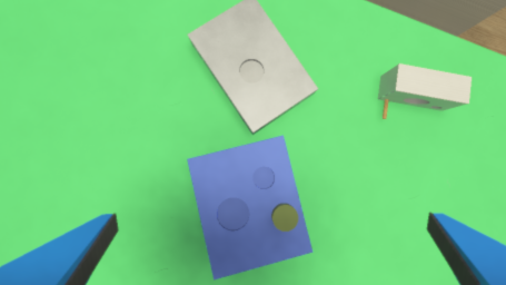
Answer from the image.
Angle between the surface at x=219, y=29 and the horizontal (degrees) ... 0
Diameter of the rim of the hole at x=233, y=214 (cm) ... 2.9
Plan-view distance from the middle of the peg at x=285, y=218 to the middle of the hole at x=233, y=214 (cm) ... 4.5
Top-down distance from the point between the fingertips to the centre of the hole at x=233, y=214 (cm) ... 3.3
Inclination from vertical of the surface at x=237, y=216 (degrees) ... 90
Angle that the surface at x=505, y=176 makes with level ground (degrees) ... 0
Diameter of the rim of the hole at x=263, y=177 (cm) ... 2.0
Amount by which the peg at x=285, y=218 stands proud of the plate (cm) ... 1.6
